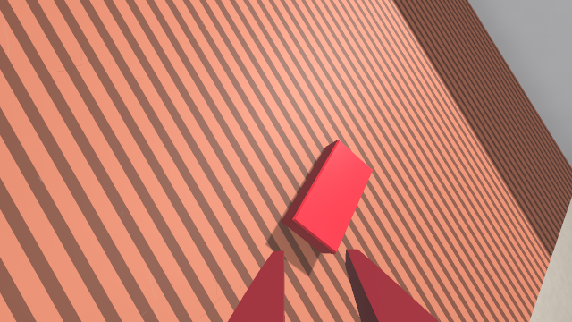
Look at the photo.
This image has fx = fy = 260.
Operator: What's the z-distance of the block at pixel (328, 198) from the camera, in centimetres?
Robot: roughly 18.4 cm
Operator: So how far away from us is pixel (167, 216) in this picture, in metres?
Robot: roughly 0.154 m
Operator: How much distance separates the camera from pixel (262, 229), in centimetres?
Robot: roughly 17.7 cm
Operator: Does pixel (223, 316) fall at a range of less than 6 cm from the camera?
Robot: no
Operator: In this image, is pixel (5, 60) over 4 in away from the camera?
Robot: yes
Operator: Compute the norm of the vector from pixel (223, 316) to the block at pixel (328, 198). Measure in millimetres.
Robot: roughly 99 mm
